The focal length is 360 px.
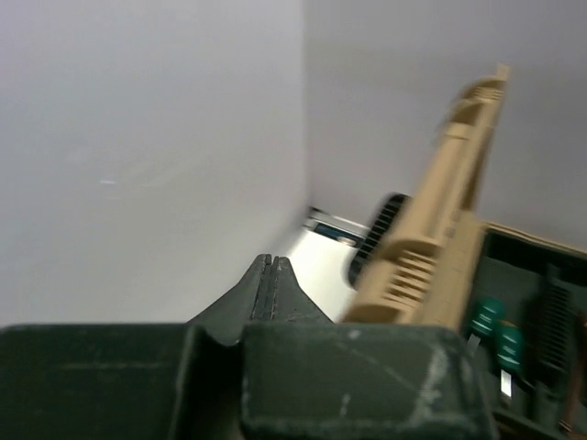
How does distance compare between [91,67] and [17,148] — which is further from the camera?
[91,67]

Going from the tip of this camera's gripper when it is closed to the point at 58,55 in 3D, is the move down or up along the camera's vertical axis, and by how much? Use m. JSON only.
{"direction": "up", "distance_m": 0.159}

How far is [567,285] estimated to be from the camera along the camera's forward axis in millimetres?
519

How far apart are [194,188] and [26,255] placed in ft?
0.72

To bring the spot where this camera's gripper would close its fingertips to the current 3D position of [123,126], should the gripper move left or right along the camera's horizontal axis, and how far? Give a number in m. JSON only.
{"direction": "left", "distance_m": 0.166}

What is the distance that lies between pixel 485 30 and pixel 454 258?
0.30 metres

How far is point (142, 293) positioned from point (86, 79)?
0.28 m

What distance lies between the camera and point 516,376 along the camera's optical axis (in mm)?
427

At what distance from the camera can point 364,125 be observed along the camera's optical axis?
64.7cm

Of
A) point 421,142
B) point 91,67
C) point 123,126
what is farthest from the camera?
point 421,142

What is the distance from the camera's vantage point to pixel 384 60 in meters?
0.55

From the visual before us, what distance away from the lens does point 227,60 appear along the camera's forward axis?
47.1 cm

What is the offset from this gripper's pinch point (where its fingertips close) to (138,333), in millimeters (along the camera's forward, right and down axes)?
(-116, -9, -6)

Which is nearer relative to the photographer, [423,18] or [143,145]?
[143,145]

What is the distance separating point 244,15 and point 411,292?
0.43 m

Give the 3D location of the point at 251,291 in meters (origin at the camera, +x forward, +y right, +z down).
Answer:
(0.102, -0.010, 0.019)

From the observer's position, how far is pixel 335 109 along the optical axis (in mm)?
659

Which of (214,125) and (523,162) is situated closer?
(214,125)

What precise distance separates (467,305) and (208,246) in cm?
38.6

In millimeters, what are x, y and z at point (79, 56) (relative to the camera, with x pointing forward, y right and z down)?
(315, -183, -148)

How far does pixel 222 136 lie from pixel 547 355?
0.49 m

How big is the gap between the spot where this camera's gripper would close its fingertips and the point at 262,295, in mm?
51

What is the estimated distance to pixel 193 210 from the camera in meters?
0.52

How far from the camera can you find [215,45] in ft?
1.46

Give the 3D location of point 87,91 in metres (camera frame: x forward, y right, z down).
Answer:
(0.332, -0.185, -0.123)

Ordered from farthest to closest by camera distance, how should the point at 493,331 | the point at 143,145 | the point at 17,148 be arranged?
1. the point at 493,331
2. the point at 143,145
3. the point at 17,148

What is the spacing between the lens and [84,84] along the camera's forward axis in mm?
327
